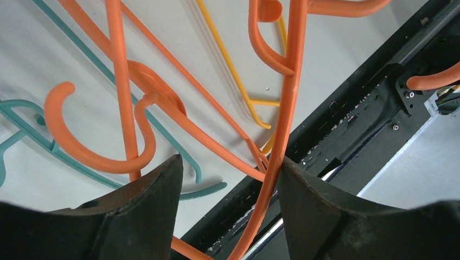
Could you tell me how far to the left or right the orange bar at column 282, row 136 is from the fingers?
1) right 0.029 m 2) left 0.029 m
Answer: 1)
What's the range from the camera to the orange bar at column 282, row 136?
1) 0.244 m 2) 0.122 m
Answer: 2)
